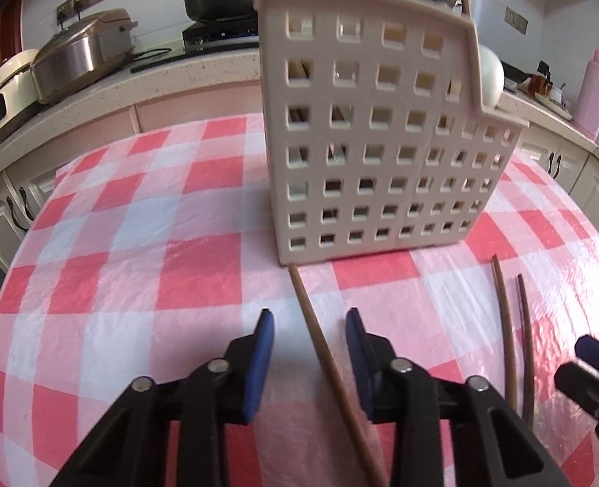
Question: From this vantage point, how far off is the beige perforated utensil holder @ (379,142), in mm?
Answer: around 103 mm

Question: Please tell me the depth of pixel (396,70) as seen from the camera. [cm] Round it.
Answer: around 8 cm

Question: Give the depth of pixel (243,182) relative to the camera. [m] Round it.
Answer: around 0.22 m

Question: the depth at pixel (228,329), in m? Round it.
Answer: around 0.13 m

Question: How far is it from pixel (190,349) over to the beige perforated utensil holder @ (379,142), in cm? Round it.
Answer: around 14 cm

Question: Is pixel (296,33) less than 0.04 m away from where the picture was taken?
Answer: no

